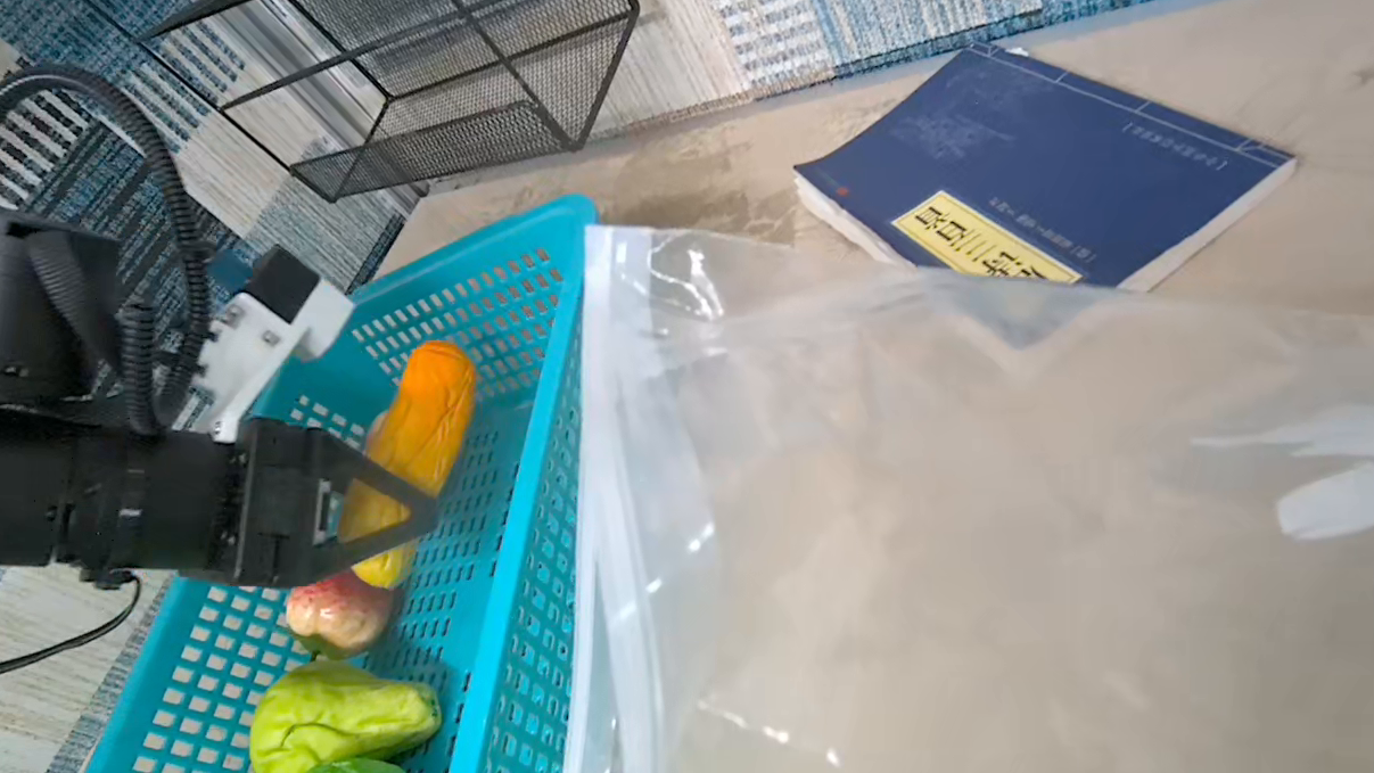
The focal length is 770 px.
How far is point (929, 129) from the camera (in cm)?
41.9
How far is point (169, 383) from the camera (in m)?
0.298
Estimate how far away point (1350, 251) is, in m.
0.281
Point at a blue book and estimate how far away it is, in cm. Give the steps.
Pixel: (1020, 173)
Edges: (854, 138), (1255, 205)
Span in the image = sqrt((1255 - 854)^2 + (205 - 138)^2) = 407 px
Actual span: about 19.1 cm
Depth = focal length * actual span / span in the image = 770 * 19.1 / 407 = 36.1 cm
